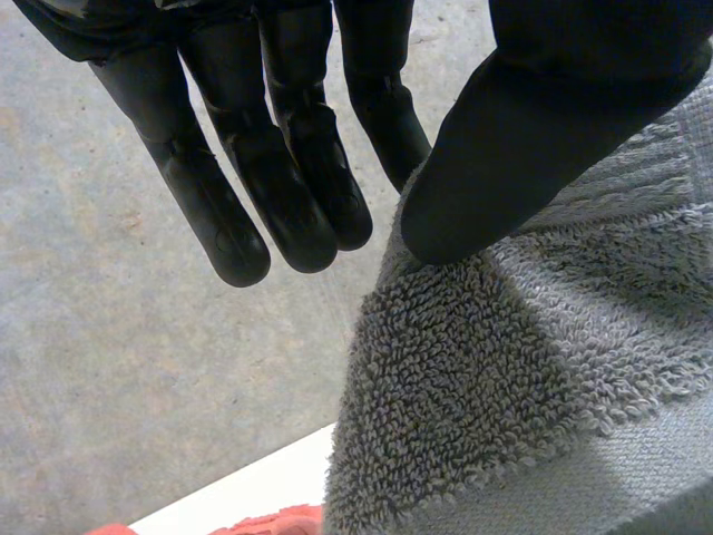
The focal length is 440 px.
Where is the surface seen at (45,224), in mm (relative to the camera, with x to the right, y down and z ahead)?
(-436, -65, 605)

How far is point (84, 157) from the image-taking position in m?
0.622

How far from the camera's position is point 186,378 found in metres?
0.657

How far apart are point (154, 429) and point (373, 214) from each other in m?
0.479

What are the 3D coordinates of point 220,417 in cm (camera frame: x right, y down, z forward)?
(-21.1, 22.5, 67.0)

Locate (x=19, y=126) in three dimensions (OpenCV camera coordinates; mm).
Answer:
(-467, -200, 599)

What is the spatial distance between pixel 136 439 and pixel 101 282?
23.4cm

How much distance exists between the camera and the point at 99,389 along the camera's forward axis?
2.038 feet

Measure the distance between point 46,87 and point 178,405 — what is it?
49.2 cm

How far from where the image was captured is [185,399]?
0.655 metres

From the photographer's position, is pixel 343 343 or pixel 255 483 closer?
pixel 255 483

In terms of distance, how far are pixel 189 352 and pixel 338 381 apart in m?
0.239

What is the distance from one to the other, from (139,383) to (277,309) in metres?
0.227

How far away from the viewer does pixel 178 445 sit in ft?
2.137

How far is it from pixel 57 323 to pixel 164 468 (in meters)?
0.260

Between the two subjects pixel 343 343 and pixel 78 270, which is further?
pixel 343 343

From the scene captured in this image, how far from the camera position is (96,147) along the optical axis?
0.627 metres

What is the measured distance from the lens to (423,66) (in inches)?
31.10

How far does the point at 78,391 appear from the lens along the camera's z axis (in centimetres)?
61.3

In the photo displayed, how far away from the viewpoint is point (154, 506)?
0.638m
